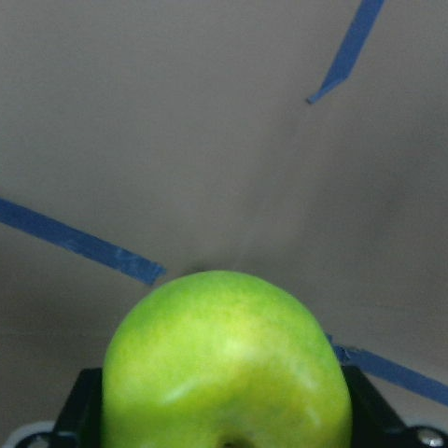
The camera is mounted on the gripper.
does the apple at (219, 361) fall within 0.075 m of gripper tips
yes
